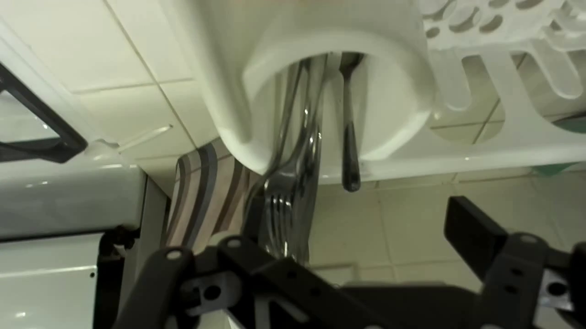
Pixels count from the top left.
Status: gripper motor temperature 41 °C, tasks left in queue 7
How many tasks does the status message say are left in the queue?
There are 7 tasks left in the queue.
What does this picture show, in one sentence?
It shows a black robotic gripper near metal cutlery in a white holder, with pale tiles in the background.
Next, the distance between the point near (350,160) and the metal fork near (279,214). In cm, please. Number only.
6.2
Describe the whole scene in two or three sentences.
Several metal utensils, including a fork, rest in a rounded white holder attached to a white rack. Pale tiles and a striped item are visible behind them, with white, appliance-like surfaces on the left. Black gripper parts reach in from the bottom of the photo.
